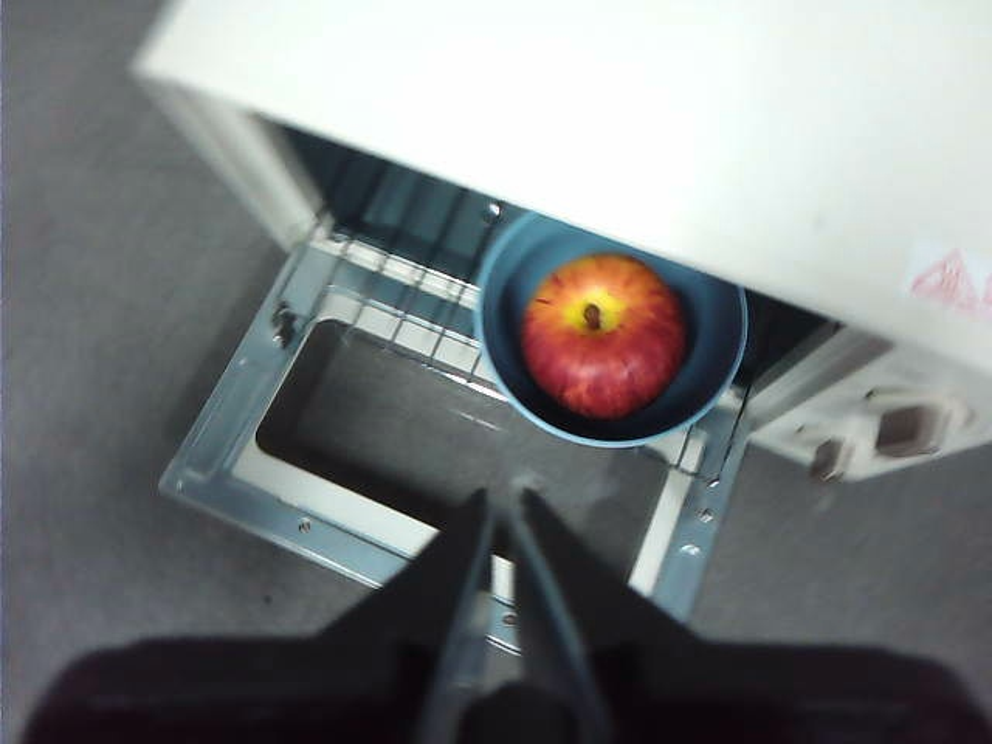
Operator: Determine the physical width of the apple at (605, 326).
Robot: around 7.1 centimeters
Operator: Work out how far the blue bowl at (535, 244) is from the apple at (605, 326).
Robot: around 4.9 centimeters
Operator: Could you estimate how far the apple at (605, 326) is from the camera?
Robot: around 29.8 centimeters
Operator: What's the depth of the oven at (363, 127) in this frame?
Robot: around 25.5 centimeters
